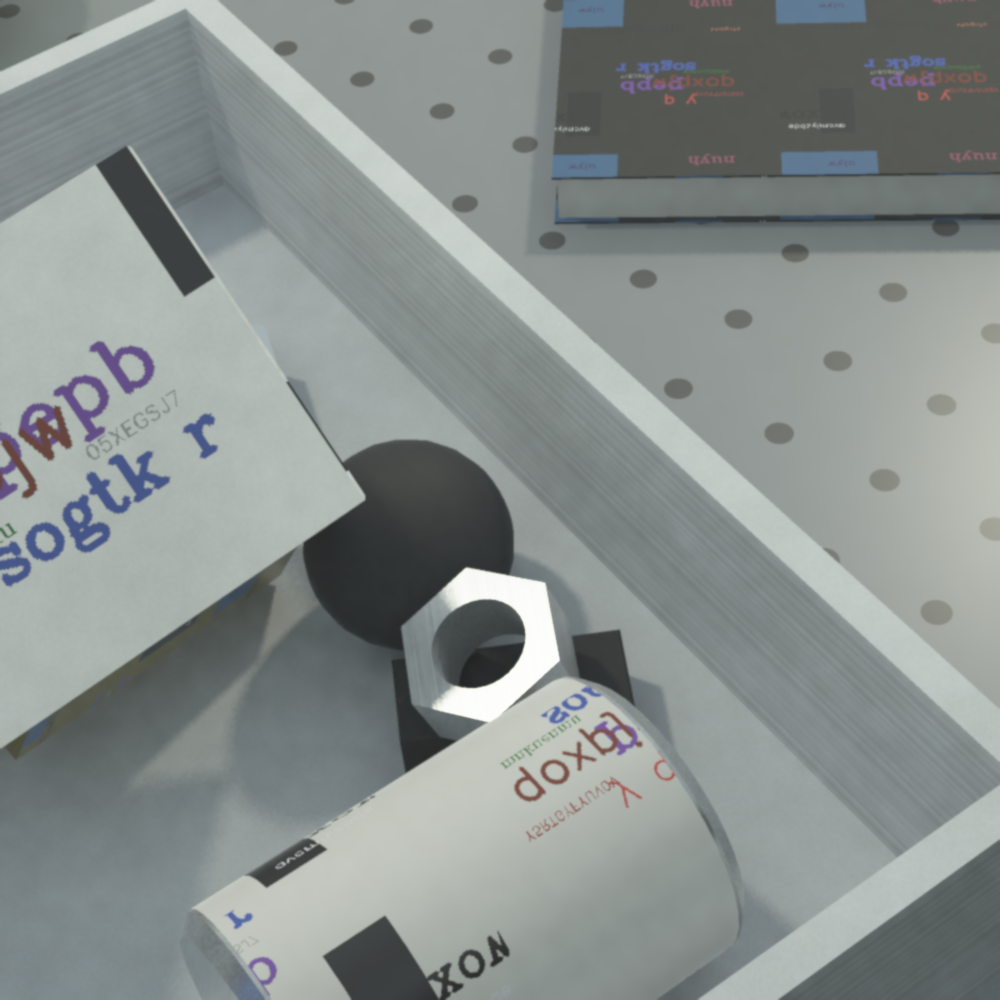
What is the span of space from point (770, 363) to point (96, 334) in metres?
0.240

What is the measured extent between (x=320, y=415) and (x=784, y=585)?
18.8cm

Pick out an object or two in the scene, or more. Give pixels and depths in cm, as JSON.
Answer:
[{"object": "nut", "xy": [469, 625], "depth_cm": 54.6}]

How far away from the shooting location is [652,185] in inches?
27.15

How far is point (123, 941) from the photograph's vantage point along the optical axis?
0.535 metres

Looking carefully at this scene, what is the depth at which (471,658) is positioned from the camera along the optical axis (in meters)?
0.560

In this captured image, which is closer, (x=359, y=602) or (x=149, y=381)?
(x=149, y=381)

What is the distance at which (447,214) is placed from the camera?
596mm

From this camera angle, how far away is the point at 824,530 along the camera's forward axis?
61.0 cm

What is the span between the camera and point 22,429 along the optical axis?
48.5cm

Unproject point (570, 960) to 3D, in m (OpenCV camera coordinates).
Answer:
(0.015, 0.098, 0.459)

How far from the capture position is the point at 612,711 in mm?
481

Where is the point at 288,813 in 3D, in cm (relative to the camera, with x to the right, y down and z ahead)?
(-5.5, 8.1, 55.6)

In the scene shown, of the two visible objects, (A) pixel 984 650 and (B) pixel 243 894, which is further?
(A) pixel 984 650

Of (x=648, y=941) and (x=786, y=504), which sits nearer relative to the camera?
(x=648, y=941)

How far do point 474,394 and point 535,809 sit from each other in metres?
0.186

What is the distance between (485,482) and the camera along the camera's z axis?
0.566m

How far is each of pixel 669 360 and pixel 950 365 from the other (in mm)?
85
